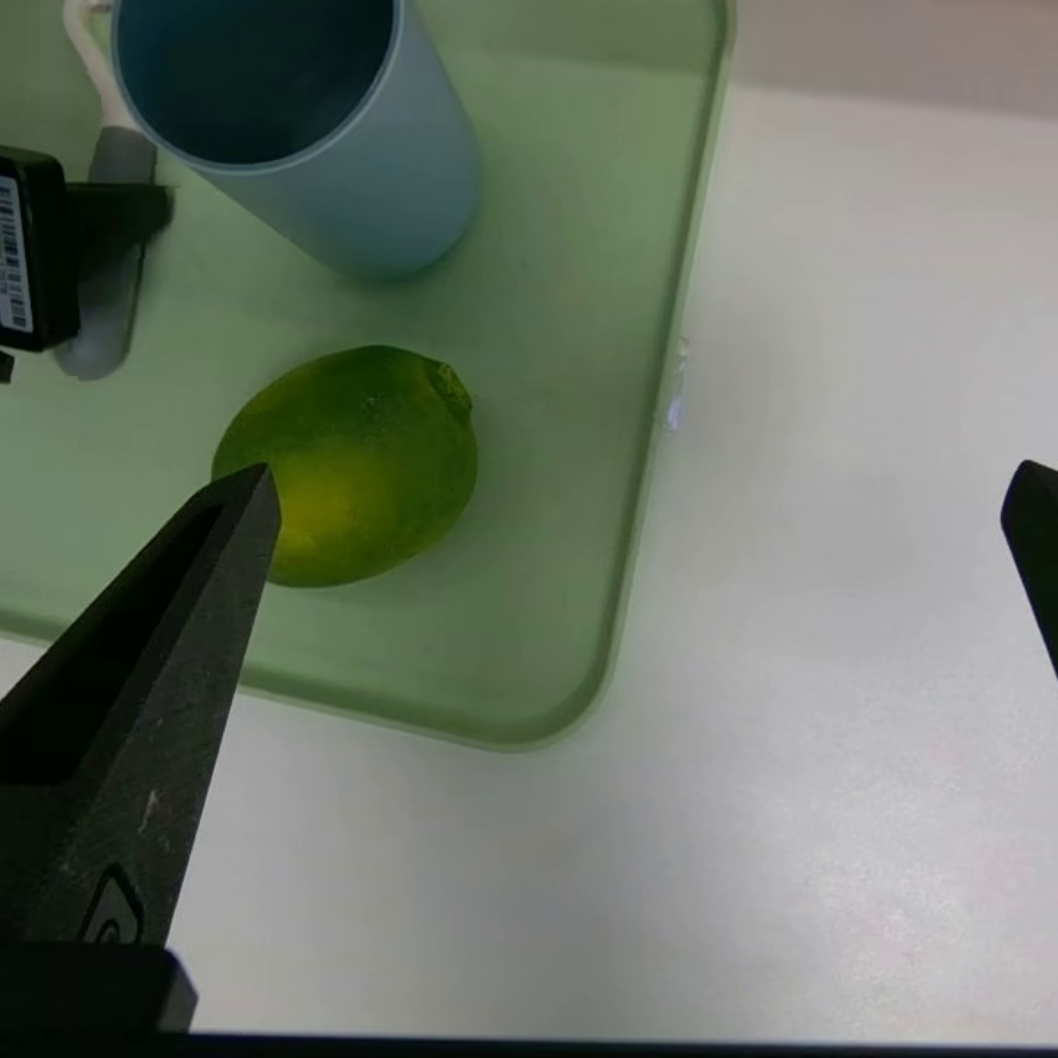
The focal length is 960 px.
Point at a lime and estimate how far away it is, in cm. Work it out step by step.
Position in the image: (362, 435)
Edge pixels: (305, 366), (407, 559)
Apparent size = √((407 − 305)² + (559 − 366)²) = 218 px
True size ≈ 6.2 cm
Distance from the camera = focal length × true size / apparent size = 960 × 6.2 / 218 = 27.3 cm
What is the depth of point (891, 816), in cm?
29.6
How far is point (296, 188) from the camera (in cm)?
23.2
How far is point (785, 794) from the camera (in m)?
0.301
